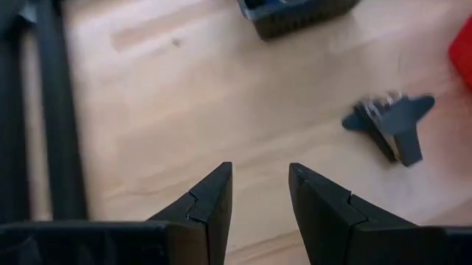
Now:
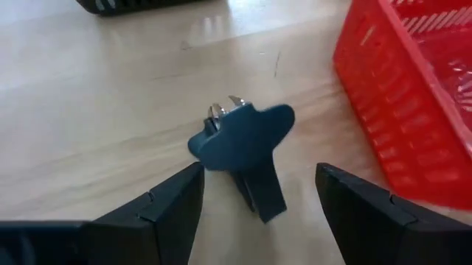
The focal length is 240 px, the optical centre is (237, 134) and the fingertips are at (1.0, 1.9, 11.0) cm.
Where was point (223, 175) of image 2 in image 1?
[362, 137]
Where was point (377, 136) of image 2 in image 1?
out of view
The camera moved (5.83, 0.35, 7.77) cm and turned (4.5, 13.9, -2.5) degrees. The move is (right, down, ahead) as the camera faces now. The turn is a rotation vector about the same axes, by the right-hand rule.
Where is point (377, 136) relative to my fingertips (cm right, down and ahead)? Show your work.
Same point in image 1: out of view, so can't triangulate
Depth by eye ≈ 12.0 cm
Right of the camera = (x − centre x) × depth / focal length = (377 − 237) × 12.0 / 240 = 7.0 cm
Down from the camera = (y − centre y) × depth / focal length = (136 − 134) × 12.0 / 240 = 0.1 cm
Offset = (right, down, depth) − fingertips = (7.0, 0.1, 12.0) − (1.0, 1.9, 11.0) = (6.0, -1.8, 1.0) cm
Between the fingers? no
